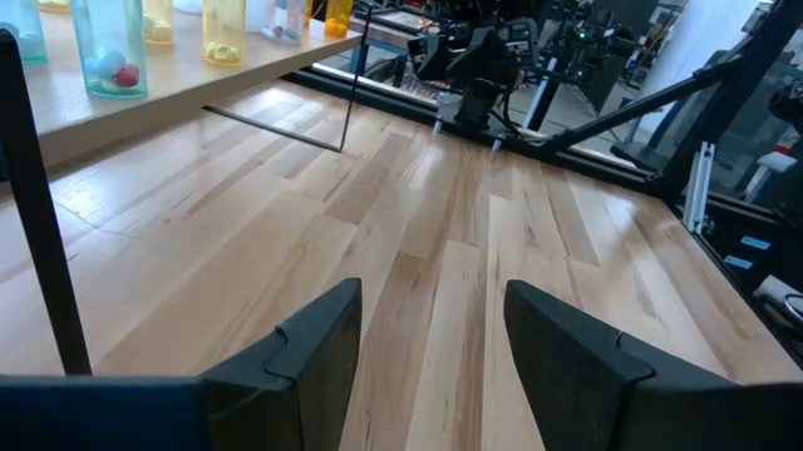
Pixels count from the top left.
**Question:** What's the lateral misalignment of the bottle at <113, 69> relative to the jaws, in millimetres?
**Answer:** 130 mm left

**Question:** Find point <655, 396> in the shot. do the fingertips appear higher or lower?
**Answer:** higher

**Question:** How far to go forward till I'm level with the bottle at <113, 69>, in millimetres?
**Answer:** 81 mm

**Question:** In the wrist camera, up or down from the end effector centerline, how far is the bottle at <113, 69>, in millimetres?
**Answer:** 61 mm up

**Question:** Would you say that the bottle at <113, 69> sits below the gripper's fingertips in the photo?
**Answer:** no

